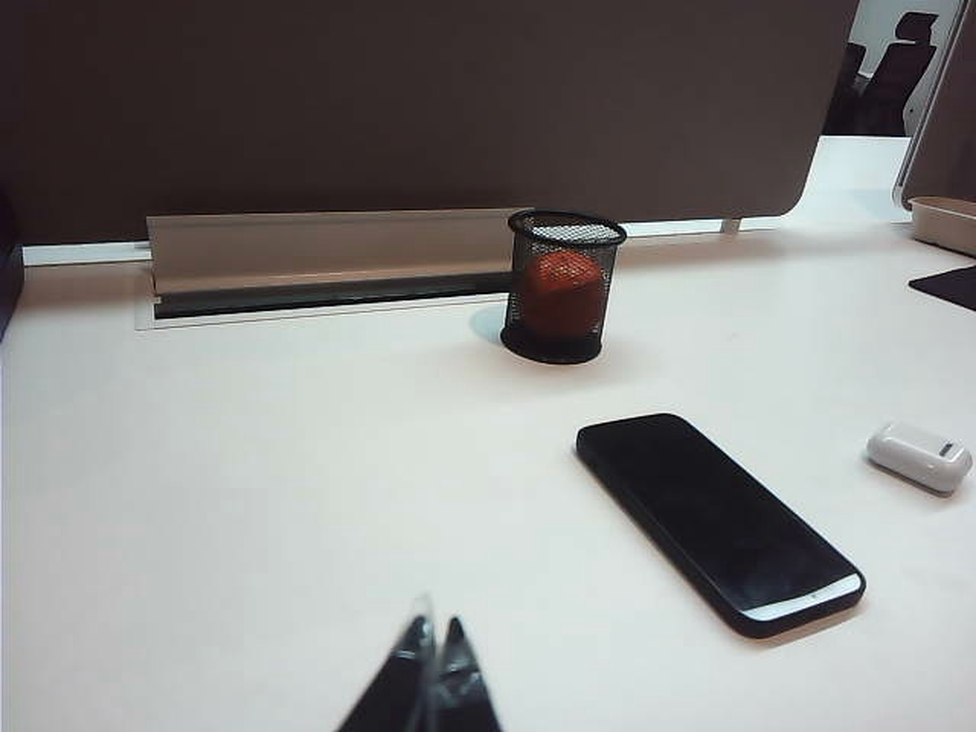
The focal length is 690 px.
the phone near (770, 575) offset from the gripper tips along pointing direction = 17.8 centimetres
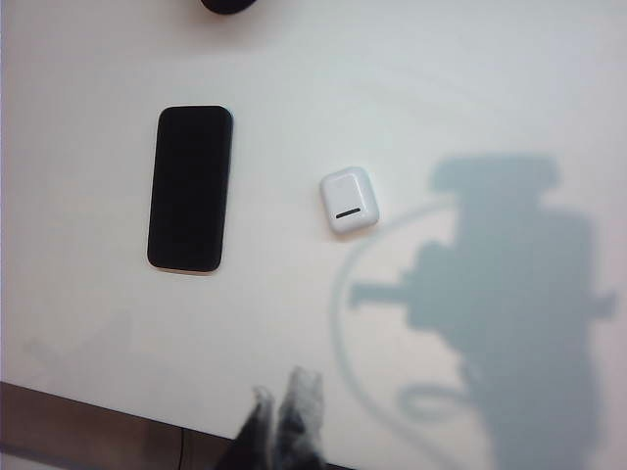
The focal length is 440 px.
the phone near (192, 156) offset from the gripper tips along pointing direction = 35.5 centimetres
